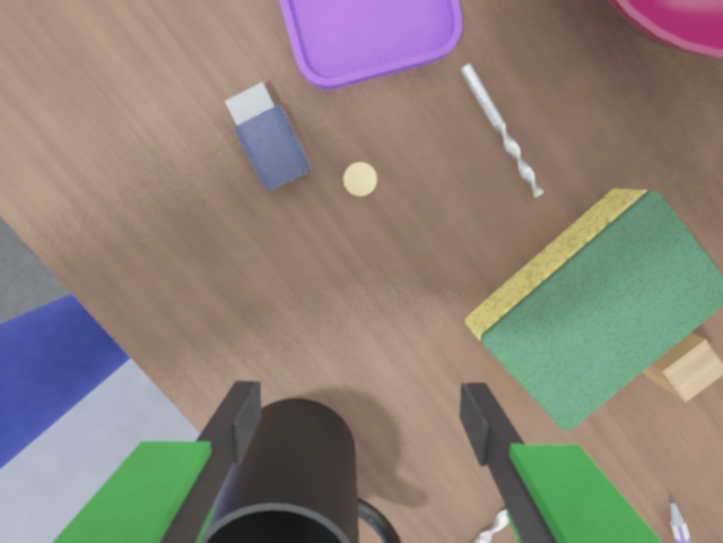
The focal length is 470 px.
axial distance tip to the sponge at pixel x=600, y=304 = 79 millimetres
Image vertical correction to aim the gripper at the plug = up
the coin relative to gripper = 1 millimetre left / 78 millimetres up / 107 millimetres forward
